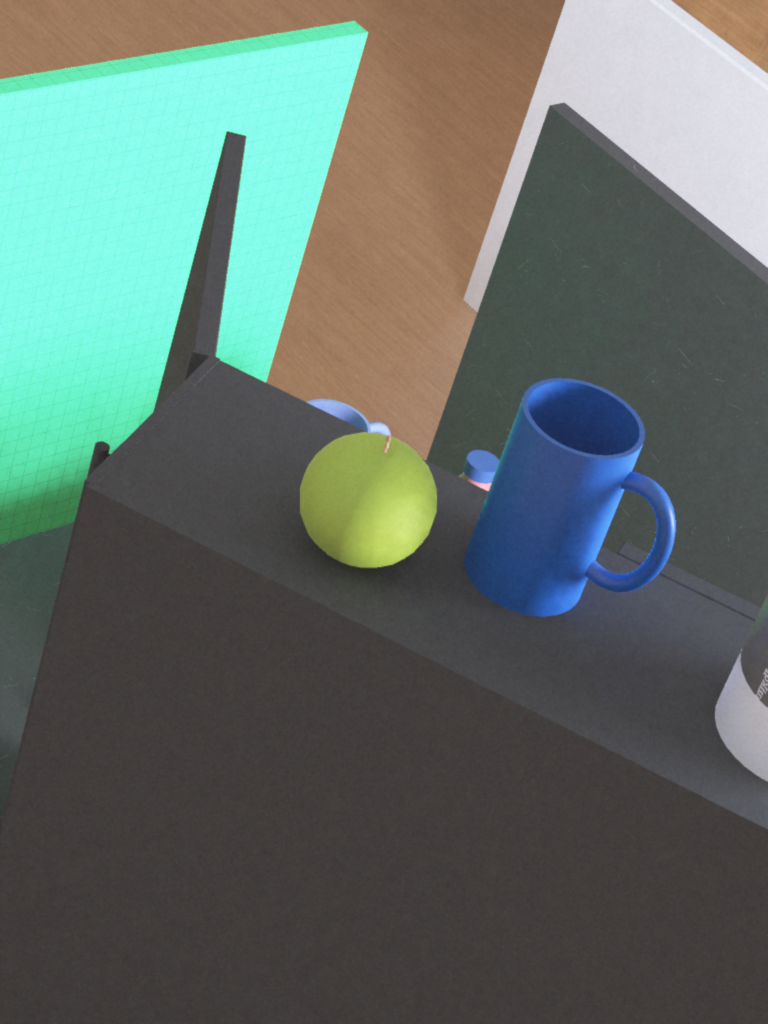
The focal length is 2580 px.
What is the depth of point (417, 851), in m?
1.405
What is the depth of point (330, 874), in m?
1.440
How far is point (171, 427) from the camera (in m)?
1.428
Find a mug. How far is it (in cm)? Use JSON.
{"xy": [563, 501], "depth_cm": 133.4}
